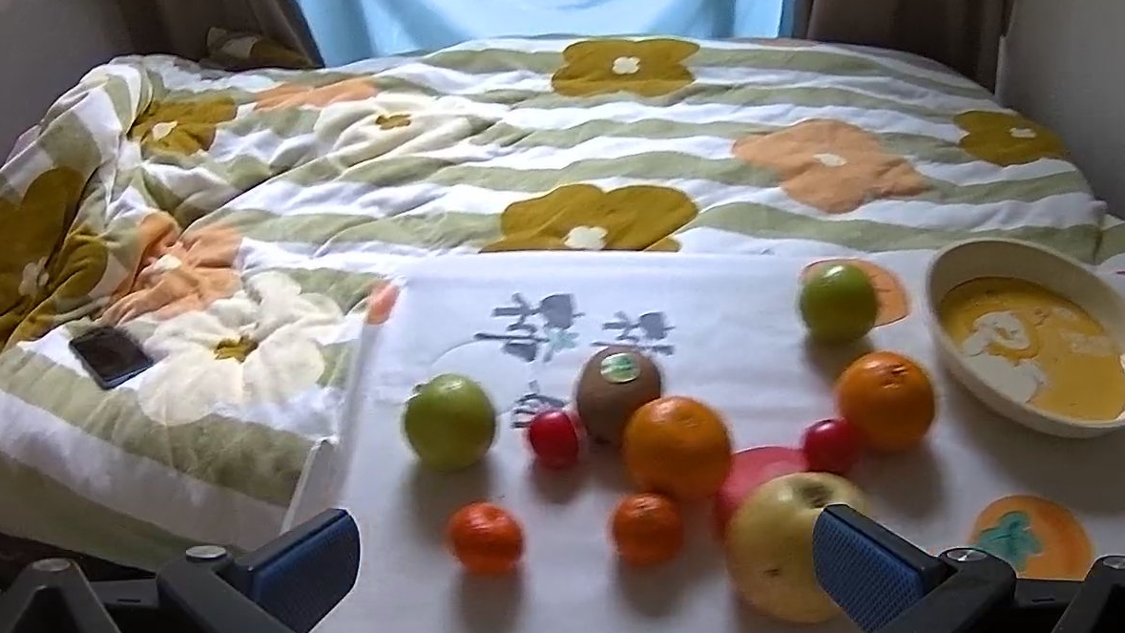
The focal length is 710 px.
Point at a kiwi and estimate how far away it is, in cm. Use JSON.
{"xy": [616, 382], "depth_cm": 39.7}
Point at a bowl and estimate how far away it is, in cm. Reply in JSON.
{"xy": [988, 257], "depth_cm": 49.4}
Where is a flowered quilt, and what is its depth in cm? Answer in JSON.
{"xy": [218, 214], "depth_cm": 100.4}
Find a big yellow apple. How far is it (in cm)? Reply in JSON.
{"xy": [770, 567], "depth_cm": 29.7}
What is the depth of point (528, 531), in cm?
36.9
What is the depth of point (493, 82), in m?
1.268
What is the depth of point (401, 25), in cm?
161.6
